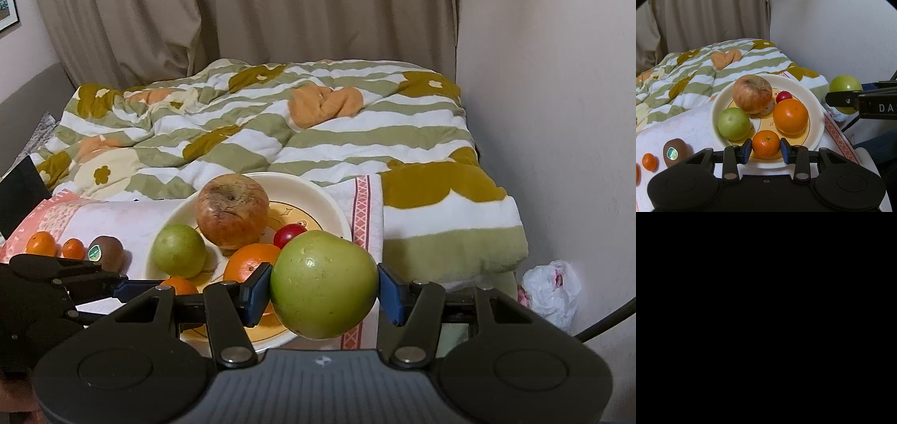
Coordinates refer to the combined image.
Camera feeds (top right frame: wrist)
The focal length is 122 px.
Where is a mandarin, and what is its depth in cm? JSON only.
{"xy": [766, 144], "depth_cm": 13.6}
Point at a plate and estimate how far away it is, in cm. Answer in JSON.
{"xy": [817, 117], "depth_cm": 20.7}
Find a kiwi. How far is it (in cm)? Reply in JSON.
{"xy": [675, 152], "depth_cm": 14.0}
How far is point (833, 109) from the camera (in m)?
0.617
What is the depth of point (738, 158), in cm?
10.3
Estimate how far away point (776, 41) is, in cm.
105.4
